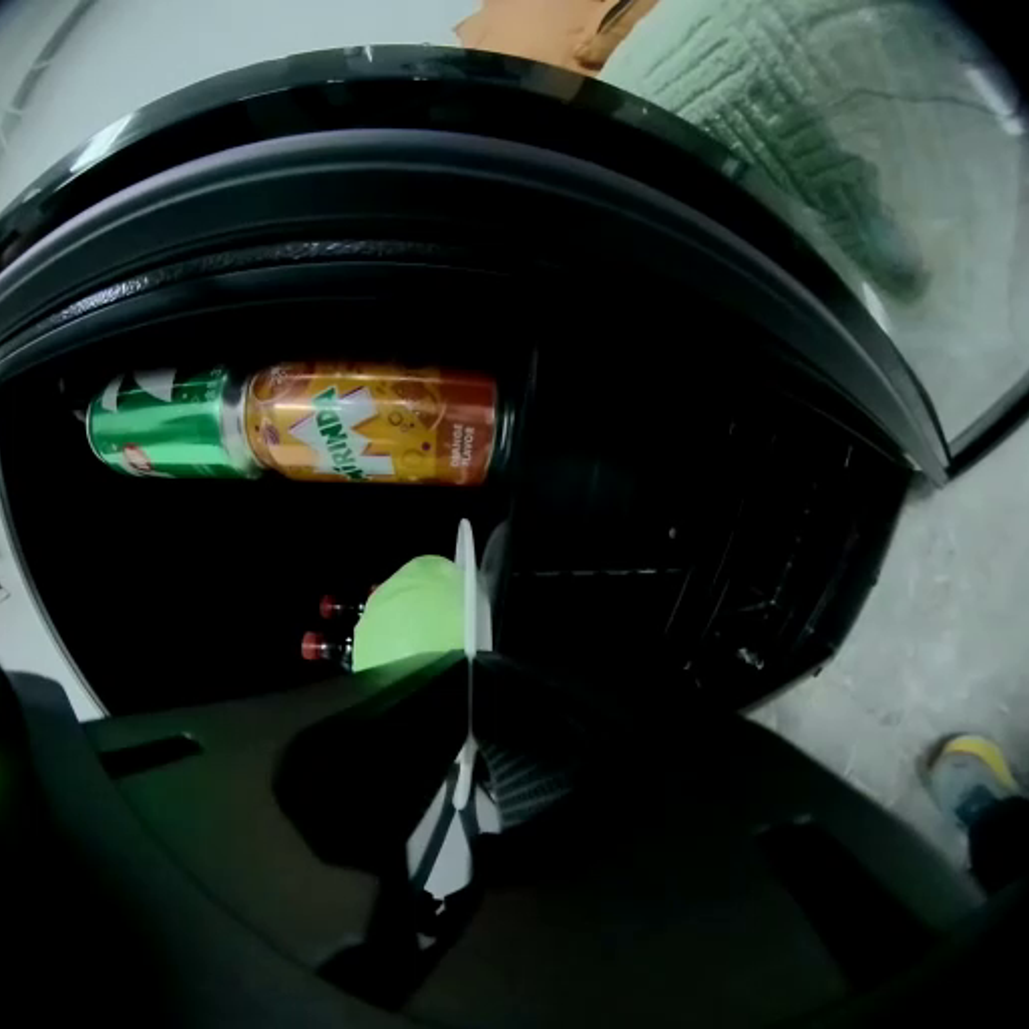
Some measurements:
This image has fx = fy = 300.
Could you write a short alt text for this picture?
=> Two drink cans lie end to end inside a dark container, seen from a gripper's camera with a bright green object near its jaws.
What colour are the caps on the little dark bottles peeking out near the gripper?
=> The caps are red.
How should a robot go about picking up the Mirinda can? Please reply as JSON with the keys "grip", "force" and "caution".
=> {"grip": "close the jaws around the sides of the can near its middle", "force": "gentle but firm, so the thin metal does not dent", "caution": "avoid knocking the other can touching its end"}
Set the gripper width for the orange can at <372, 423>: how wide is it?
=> My estimate is 4.6 cm.
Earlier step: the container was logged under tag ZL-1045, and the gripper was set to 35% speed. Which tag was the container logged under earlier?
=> ZL-1045
